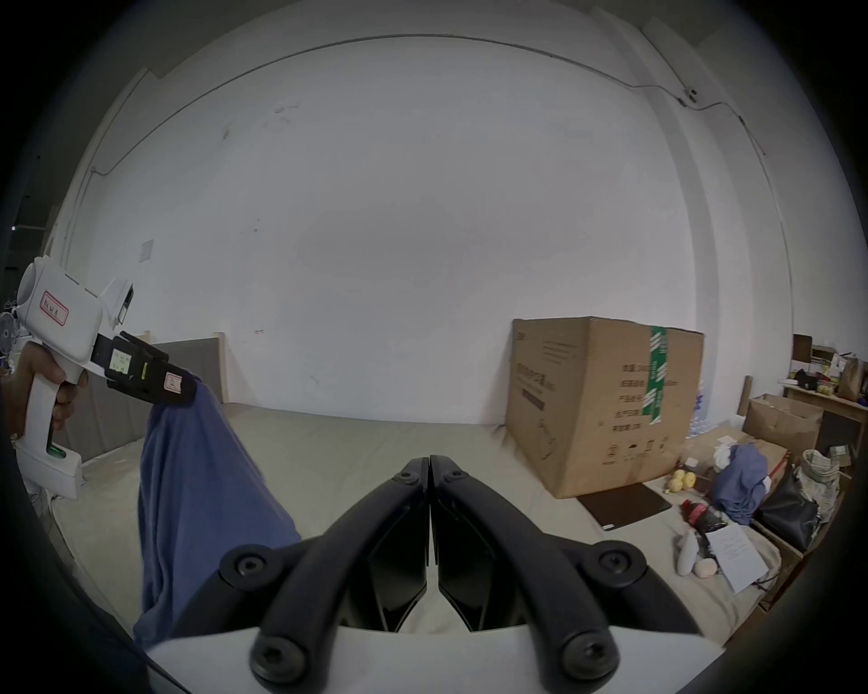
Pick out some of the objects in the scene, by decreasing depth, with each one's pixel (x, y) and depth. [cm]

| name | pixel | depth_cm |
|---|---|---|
| large cardboard box | [595, 404] | 55.5 |
| dark brown flat board | [614, 508] | 48.8 |

